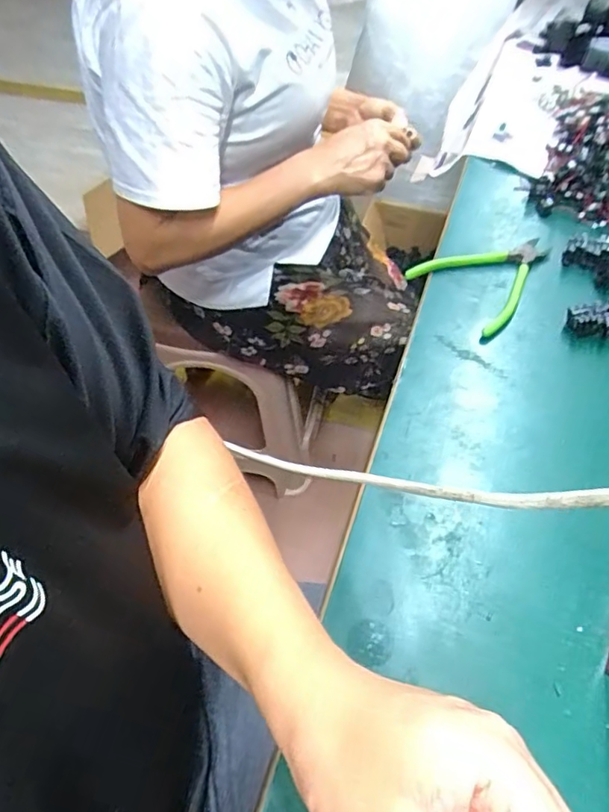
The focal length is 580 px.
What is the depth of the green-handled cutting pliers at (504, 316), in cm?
57.2
